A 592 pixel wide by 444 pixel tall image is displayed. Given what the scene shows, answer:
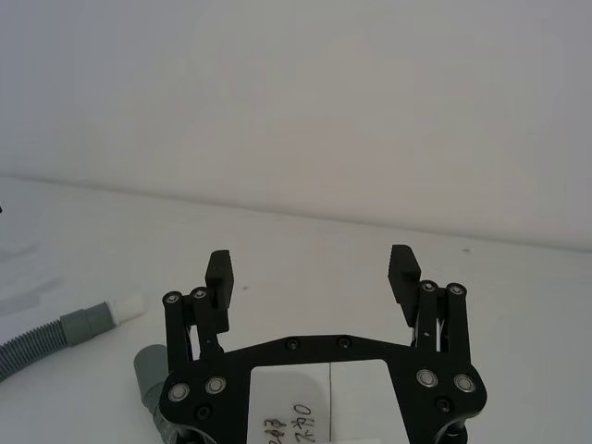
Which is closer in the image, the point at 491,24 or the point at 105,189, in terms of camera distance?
the point at 491,24

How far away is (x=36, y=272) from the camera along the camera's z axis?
45.8cm

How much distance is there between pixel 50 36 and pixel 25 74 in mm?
83

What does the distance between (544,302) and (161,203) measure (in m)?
0.571

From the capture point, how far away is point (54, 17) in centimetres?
48.6

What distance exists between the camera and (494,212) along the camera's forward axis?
53.6 cm

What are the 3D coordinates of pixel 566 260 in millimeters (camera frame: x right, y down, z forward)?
(392, 56, 525)

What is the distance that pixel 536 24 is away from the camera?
1.326ft

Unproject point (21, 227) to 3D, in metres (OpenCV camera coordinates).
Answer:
(-0.411, 0.008, 0.535)

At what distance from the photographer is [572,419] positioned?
32.0 cm

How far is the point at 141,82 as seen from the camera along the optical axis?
508mm

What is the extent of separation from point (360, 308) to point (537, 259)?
0.295 meters

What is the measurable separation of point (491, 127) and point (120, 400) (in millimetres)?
516

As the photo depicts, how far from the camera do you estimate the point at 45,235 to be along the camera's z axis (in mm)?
521

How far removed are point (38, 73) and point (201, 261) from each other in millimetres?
378

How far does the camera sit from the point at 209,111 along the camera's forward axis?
1.663 feet

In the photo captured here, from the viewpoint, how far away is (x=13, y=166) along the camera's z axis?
2.107 ft

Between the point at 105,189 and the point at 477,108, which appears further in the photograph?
the point at 105,189

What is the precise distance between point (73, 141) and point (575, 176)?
76.0 centimetres

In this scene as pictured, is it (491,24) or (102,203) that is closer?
(491,24)

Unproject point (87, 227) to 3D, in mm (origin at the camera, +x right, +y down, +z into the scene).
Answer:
(-316, 8, 542)
